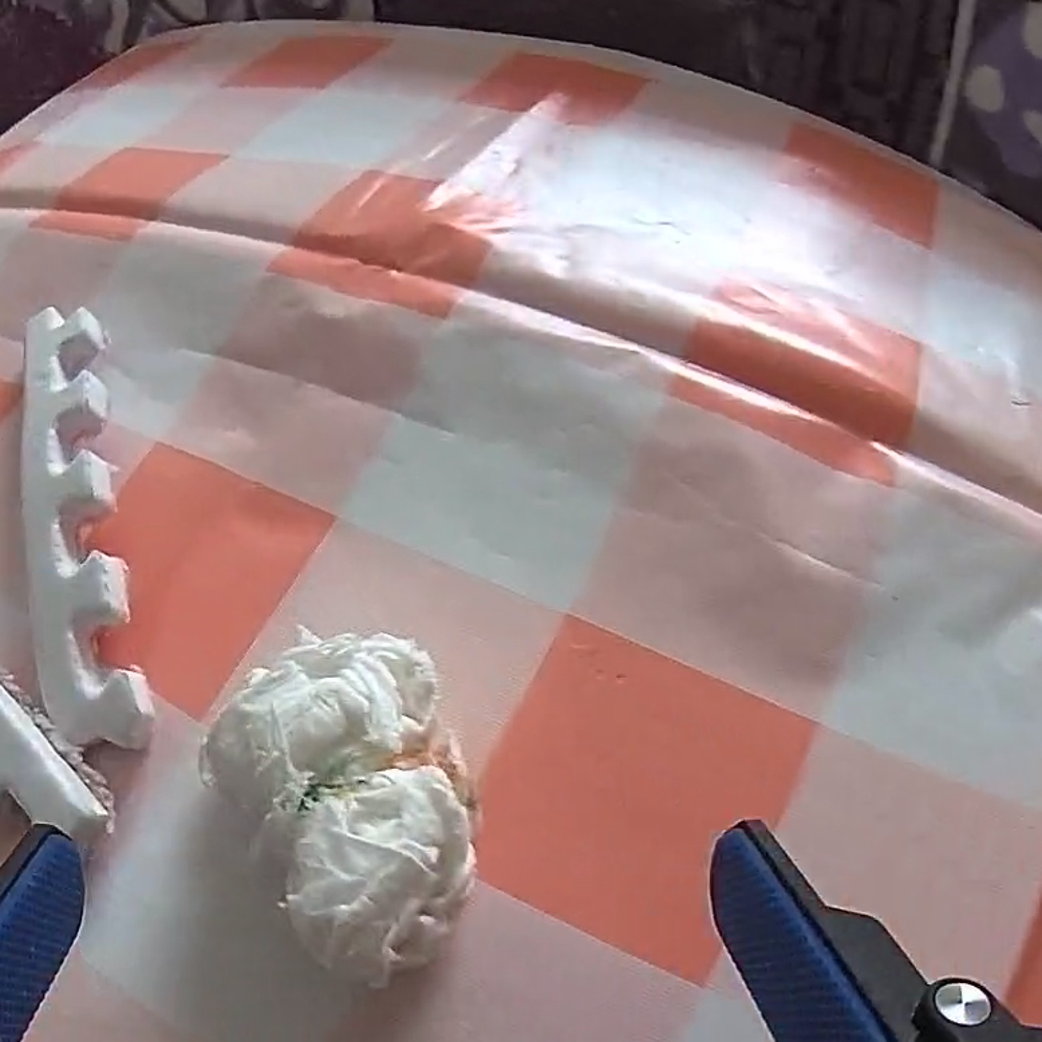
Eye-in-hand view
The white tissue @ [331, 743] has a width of 0.04 m.
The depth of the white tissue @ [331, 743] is 0.13 m.
